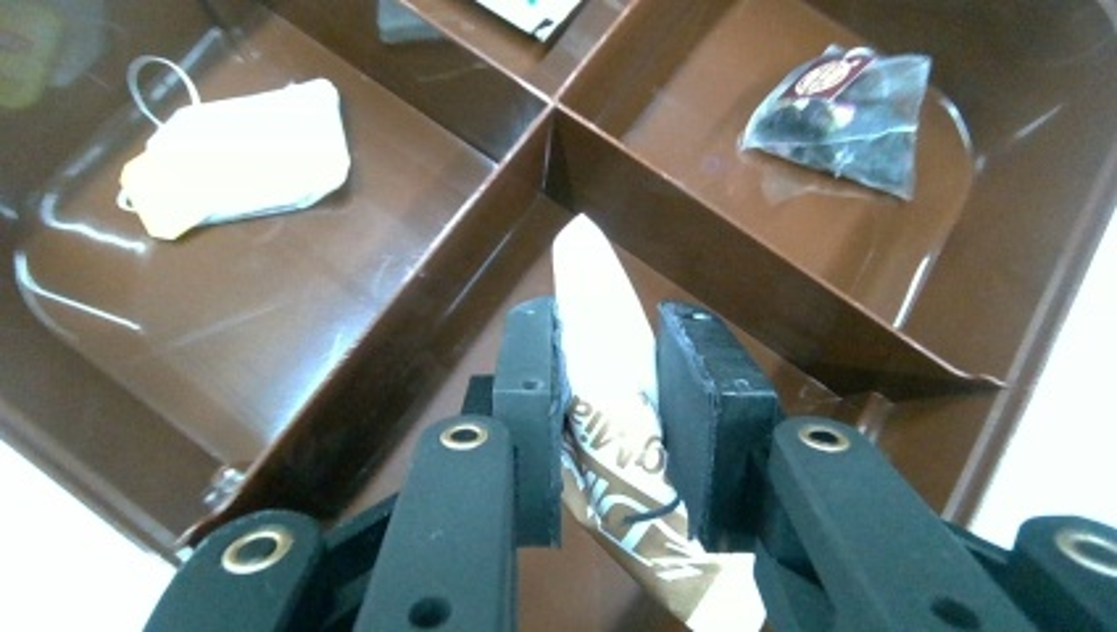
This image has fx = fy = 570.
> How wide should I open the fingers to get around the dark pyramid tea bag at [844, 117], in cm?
About 4.9 cm, judging by the image.
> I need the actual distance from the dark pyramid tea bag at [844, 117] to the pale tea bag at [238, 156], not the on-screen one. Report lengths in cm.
That's roughly 18.8 cm.
